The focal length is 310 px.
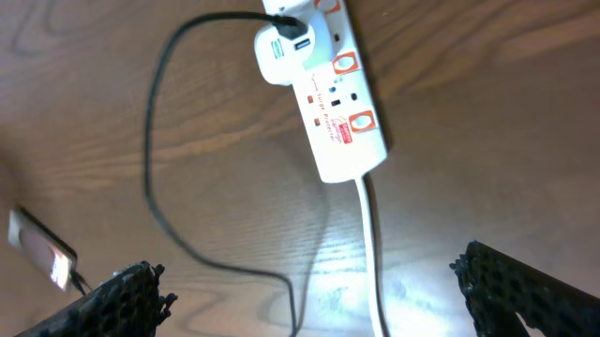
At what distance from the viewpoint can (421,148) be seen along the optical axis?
0.284 metres

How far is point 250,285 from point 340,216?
5.93 inches

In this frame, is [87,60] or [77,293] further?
[77,293]

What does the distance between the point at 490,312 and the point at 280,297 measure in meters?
0.324

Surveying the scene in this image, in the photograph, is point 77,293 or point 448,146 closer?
point 448,146

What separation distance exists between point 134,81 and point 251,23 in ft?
0.599

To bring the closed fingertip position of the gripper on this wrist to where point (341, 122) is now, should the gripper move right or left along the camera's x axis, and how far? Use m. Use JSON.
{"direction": "right", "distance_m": 0.041}

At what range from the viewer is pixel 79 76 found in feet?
1.404

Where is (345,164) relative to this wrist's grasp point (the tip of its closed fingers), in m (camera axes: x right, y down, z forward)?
(0.045, -0.038, 0.188)

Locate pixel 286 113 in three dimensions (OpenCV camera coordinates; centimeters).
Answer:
(-1.2, -5.7, 32.5)

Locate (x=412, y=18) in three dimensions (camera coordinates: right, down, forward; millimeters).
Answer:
(104, -135, 273)

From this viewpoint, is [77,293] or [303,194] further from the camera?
[77,293]

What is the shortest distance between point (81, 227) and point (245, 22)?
0.411m

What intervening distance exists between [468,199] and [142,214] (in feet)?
1.321

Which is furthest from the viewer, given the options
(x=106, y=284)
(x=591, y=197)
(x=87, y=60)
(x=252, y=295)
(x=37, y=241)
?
(x=37, y=241)

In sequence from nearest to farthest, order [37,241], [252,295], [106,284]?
[106,284] < [252,295] < [37,241]

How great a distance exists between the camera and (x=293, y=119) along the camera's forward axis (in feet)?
1.062

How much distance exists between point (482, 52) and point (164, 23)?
0.343m

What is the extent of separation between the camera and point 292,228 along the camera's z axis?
1.129 ft

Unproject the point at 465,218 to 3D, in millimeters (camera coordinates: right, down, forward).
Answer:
(153, 47, 274)

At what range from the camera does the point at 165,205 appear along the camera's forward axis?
1.336 ft

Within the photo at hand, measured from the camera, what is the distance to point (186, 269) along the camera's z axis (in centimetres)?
41.2

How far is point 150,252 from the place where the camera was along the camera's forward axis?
0.432 meters

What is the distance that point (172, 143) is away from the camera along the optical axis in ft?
1.271

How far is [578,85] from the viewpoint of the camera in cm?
23.3

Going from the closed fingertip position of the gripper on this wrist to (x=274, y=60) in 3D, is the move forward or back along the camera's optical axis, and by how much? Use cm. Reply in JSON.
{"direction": "forward", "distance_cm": 16.7}

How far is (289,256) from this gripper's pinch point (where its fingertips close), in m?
0.265
